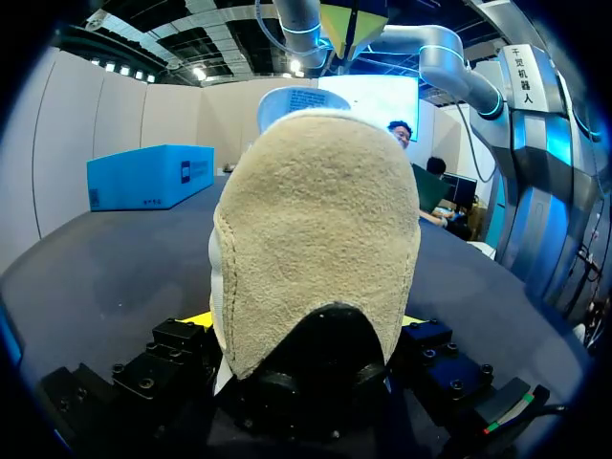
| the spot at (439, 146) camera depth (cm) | 207 |
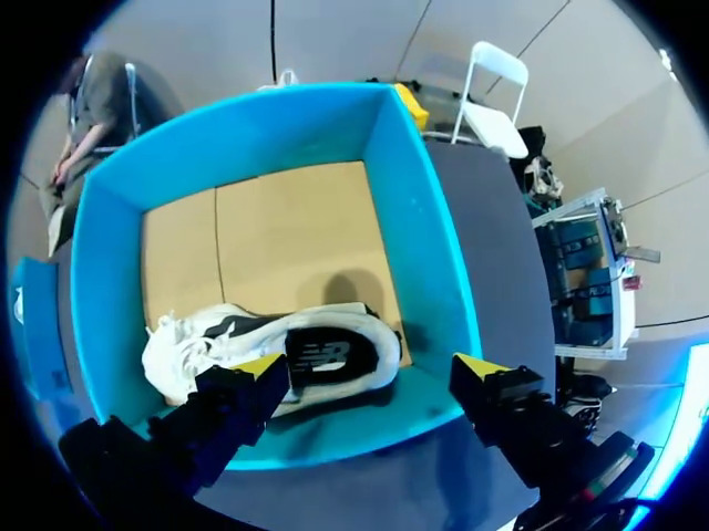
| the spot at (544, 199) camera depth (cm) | 121 |
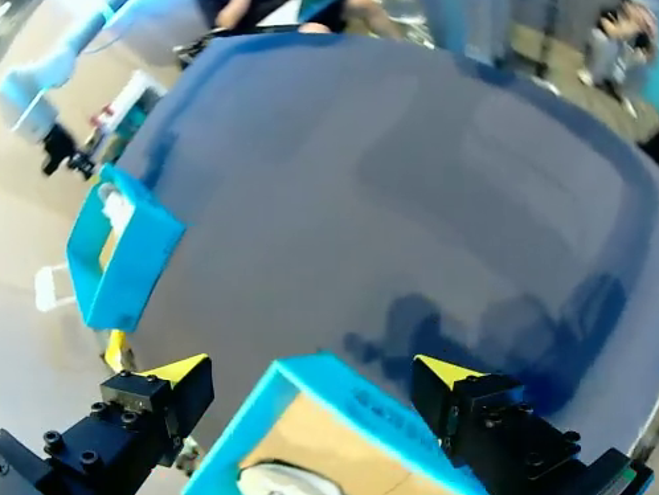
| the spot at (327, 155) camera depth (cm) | 48 |
